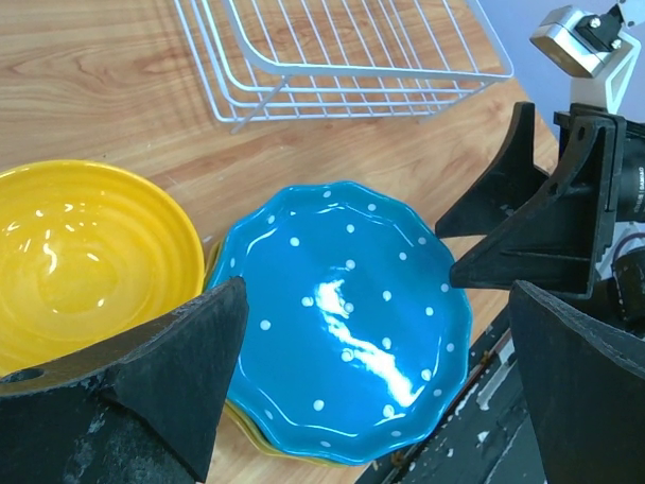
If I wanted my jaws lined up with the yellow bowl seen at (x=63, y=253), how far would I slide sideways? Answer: About 0.185 m to the left.
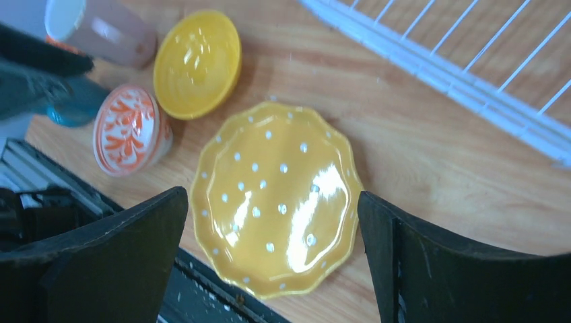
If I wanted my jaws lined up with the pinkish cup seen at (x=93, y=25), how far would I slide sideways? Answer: About 0.215 m to the left.
